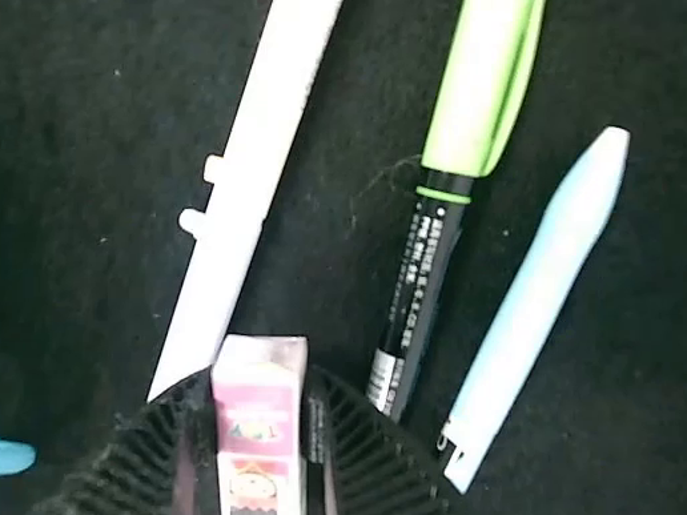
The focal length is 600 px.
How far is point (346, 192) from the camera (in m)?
0.135
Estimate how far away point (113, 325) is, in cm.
14.8
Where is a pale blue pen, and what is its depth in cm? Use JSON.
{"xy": [579, 209], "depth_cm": 12.6}
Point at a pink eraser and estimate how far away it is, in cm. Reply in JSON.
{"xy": [260, 371], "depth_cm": 12.1}
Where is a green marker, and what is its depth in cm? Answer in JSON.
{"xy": [493, 49], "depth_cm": 11.7}
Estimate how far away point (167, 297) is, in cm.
14.5
